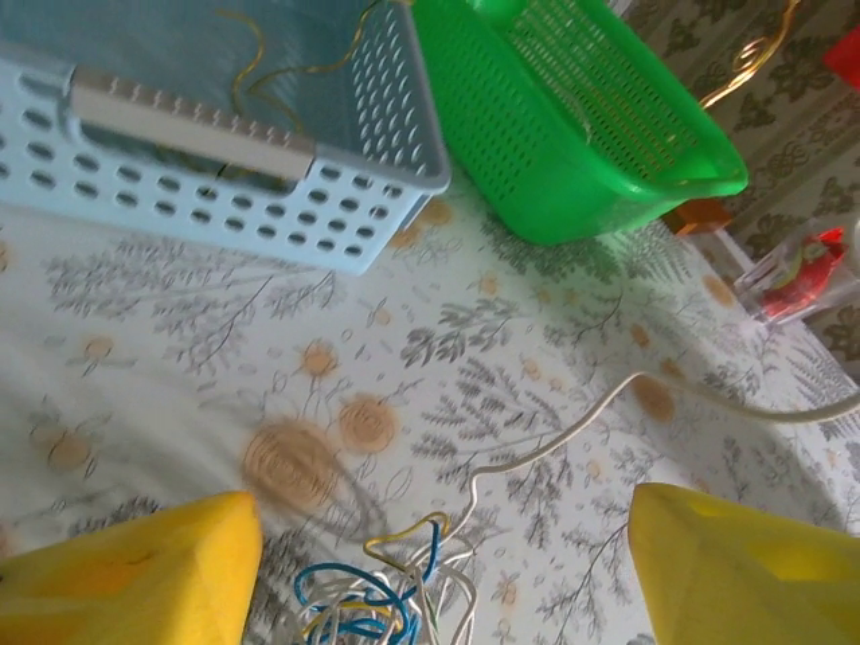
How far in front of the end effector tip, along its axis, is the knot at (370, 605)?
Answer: Still 0.056 meters.
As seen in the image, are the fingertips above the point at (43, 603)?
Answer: Yes.
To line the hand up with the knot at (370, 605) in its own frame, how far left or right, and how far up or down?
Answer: Move the gripper 0.025 meters to the left and 0.103 meters down.
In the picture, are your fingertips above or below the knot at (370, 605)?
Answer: The fingertips appear above the knot at (370, 605) in the picture.
